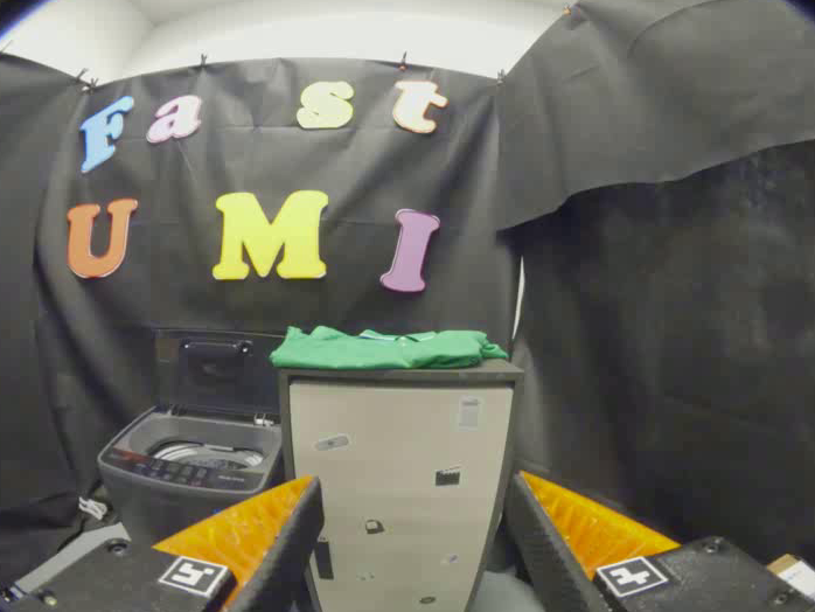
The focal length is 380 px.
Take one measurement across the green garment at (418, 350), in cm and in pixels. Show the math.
Actual size ≈ 39.1 cm
Endpoints: (279, 346), (506, 353)
Size in pixels = √((506 − 279)² + (353 − 346)²) = 227 px
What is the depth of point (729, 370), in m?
0.470
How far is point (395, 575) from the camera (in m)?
0.585
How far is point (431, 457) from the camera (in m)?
0.561
